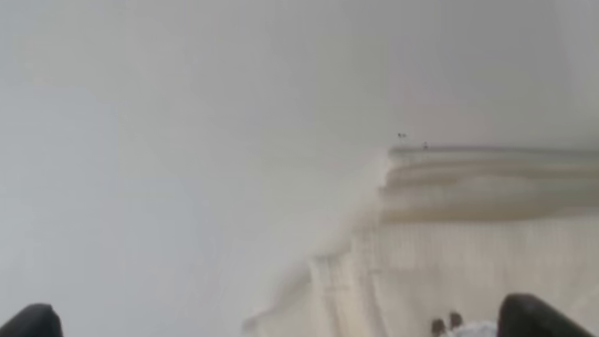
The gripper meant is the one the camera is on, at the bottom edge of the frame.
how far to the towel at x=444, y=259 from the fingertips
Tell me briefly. 11.1 centimeters from the fingertips.
